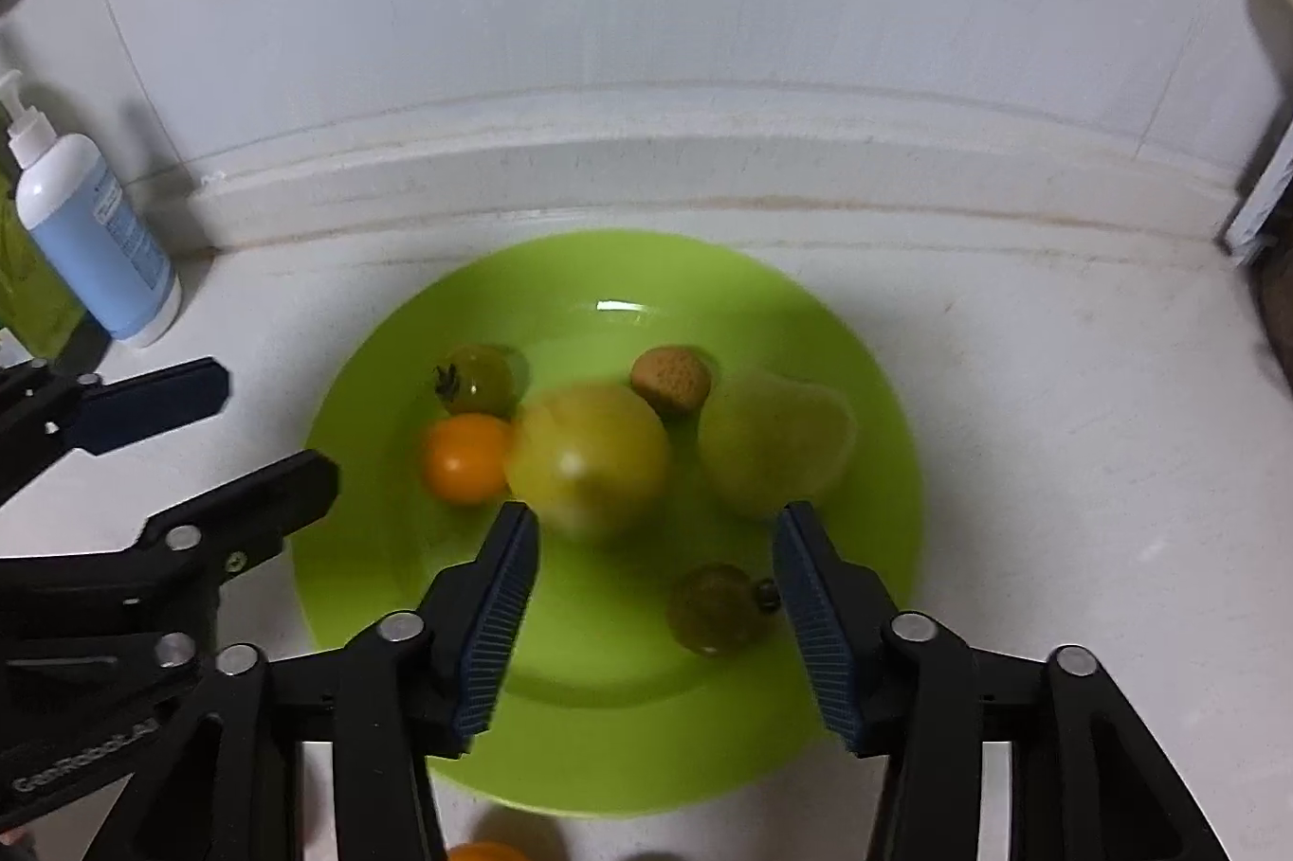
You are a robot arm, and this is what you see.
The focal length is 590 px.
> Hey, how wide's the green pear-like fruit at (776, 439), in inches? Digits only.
1.8
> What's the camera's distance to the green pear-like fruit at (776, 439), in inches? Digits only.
6.4
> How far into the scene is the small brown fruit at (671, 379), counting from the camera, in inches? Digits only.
7.8
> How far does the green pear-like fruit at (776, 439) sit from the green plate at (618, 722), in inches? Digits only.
3.8
